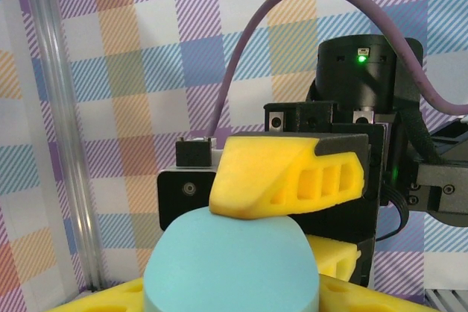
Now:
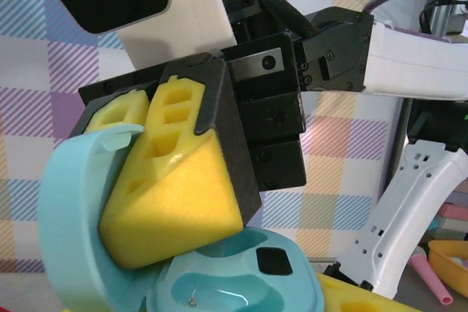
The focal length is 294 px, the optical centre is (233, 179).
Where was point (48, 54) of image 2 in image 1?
[186, 99]
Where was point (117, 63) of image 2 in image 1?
[244, 92]
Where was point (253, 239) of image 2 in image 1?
moved
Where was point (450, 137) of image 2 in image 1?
out of view
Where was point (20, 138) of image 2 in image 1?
hidden
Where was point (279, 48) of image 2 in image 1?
moved
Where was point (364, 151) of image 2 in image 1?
out of view
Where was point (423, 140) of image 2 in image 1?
out of view
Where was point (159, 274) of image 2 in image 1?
on the gripper
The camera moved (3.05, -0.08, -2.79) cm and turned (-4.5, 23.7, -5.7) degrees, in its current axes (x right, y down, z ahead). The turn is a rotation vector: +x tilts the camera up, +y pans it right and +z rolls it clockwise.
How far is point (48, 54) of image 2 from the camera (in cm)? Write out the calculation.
Match in image 1: (186, 99)
Lens distortion: small
Corrected for the turn = (186, 99) rotated by (4.5, -23.7, 5.7) degrees = (52, 45)
Shift in y = 45 - 54 = -9 px, too small to triangulate
Estimated depth ~ 53.1 cm
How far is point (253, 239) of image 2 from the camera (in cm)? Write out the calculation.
Match in image 1: it moved, so can't triangulate
Estimated depth ~ 9.2 cm
